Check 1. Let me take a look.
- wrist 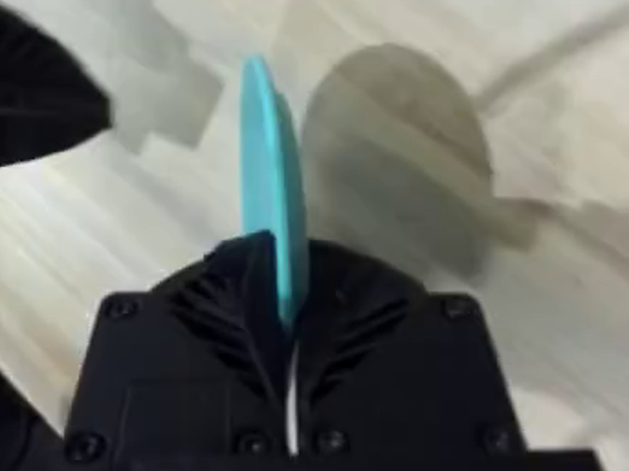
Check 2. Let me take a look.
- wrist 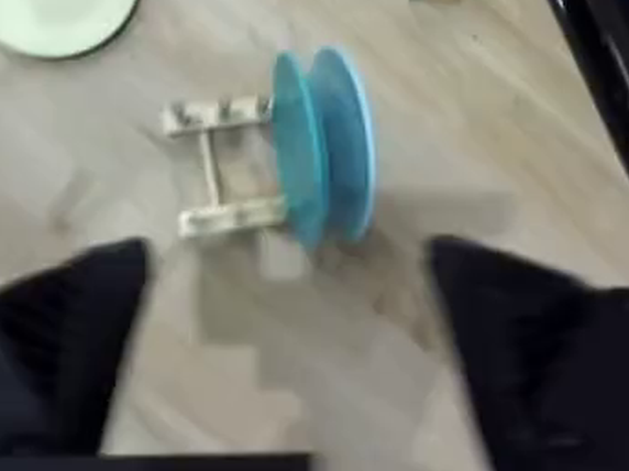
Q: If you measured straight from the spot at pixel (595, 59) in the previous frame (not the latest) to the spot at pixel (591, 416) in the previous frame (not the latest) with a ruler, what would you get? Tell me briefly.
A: Best guess: 13.7 cm.
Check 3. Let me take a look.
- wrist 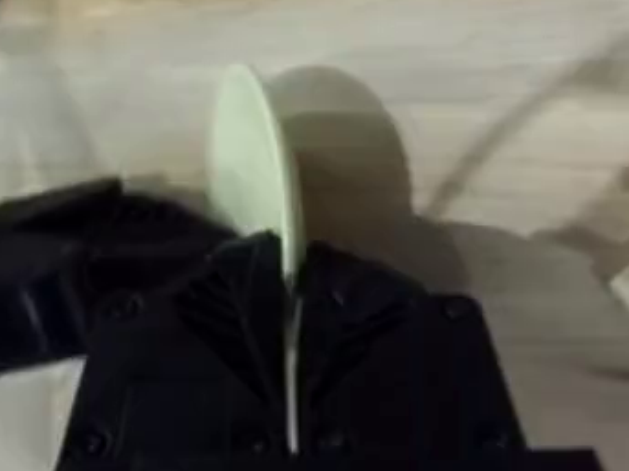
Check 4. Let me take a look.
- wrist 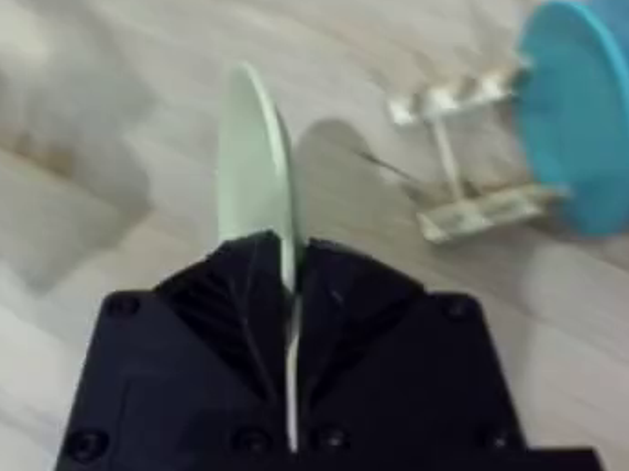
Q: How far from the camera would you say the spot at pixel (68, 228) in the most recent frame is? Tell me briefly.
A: The depth is 41.2 cm.
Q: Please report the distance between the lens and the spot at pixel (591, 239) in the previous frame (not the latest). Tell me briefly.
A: Somewhere near 22.5 cm.
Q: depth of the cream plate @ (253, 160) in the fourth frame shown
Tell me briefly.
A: 22.3 cm, roughly.
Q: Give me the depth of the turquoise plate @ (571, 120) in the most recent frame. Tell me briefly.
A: Estimated at 31.5 cm.
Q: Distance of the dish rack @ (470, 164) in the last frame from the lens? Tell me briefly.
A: 38.9 cm or so.
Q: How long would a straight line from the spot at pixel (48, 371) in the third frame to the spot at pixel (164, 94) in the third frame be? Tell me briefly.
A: Looks like 15.8 cm.
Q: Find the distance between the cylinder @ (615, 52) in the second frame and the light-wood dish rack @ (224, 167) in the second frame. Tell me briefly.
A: My estimate is 26.6 cm.
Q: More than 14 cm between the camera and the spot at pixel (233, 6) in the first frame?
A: Yes
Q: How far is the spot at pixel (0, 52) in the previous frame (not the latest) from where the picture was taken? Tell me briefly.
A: It's 34.5 cm away.
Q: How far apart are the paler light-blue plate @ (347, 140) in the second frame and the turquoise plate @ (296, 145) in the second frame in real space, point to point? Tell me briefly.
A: Roughly 3.1 cm in a straight line.
